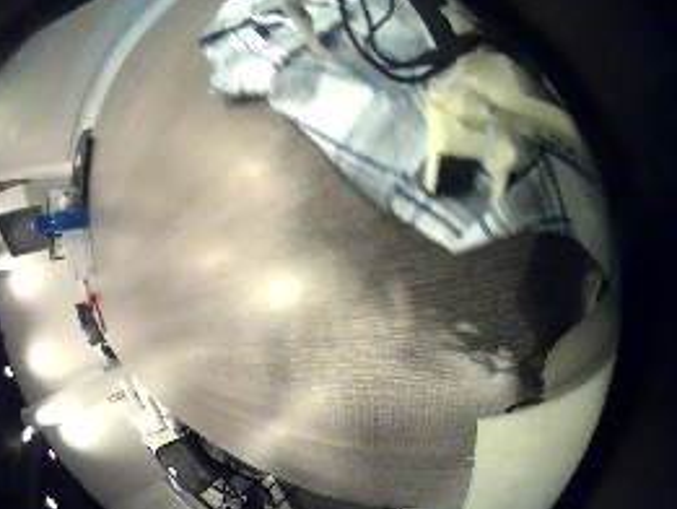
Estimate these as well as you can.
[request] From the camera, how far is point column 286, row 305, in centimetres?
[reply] 10.5 centimetres.
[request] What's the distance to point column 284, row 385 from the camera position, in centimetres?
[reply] 11.0 centimetres.
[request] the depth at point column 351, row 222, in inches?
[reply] 3.7 inches.
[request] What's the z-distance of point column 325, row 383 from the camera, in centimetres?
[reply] 10.1 centimetres.
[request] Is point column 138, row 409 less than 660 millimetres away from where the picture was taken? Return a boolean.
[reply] False
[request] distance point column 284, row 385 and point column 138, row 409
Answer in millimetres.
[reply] 3214 millimetres.
